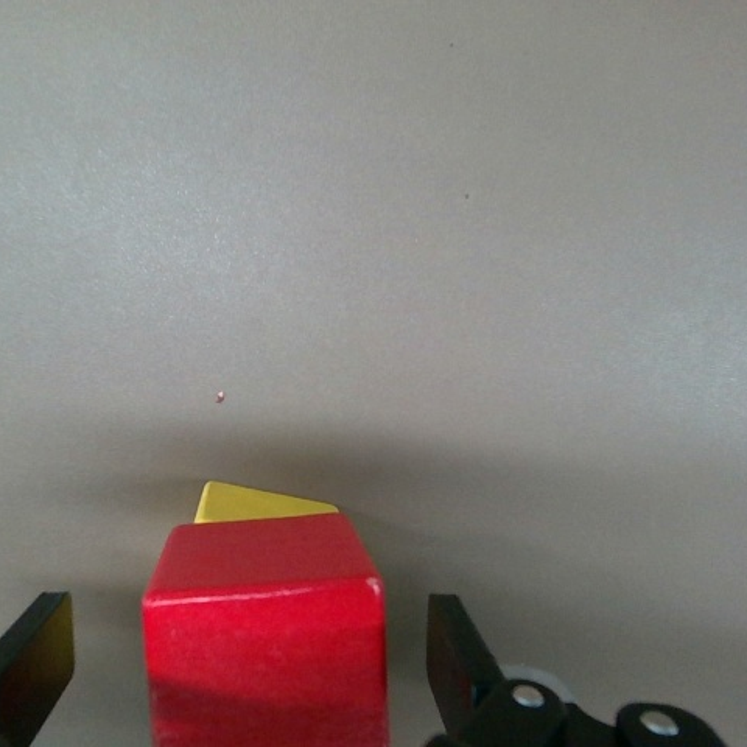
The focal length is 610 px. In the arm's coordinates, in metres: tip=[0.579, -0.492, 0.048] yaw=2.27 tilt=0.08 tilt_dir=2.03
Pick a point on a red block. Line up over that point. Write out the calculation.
Red block: at (265, 607)
Where the gripper would land: (251, 608)
Gap right in the image ≈ 0.003 m
Gap up in the image ≈ 0.018 m
Image right, in the arm's axes = (cos(yaw), sin(yaw)) = (cos(2.27), sin(2.27)) = (-0.644, 0.765)
Image up, in the arm's axes = (-sin(yaw), cos(yaw)) = (-0.765, -0.644)
Move = gap right × image right + gap up × image up = 0.003 × (-0.644, 0.765) + 0.018 × (-0.765, -0.644) = (-0.016, -0.009) m
New position = tip + move = (0.579, -0.492) + (-0.016, -0.009) = (0.563, -0.501) m
Distance to move = √((-0.016)² + (-0.009)²) = 0.018 m
Lined up before moving (within 0.02 m)? 0.018 < 0.02, so yes
